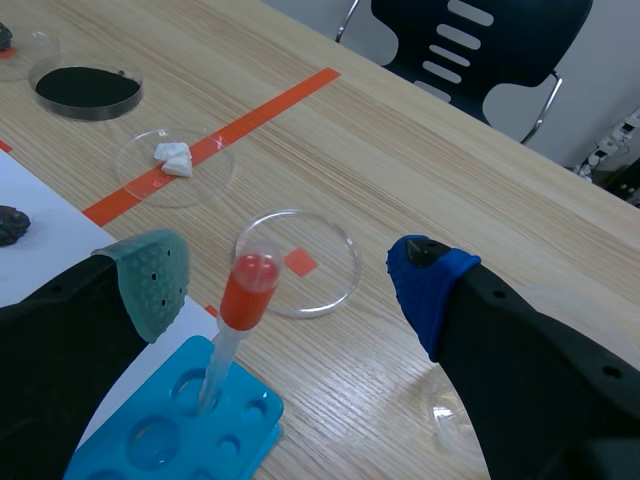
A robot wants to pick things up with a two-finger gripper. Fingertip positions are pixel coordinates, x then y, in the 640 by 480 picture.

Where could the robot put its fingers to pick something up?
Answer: [[140, 164], [205, 161]]

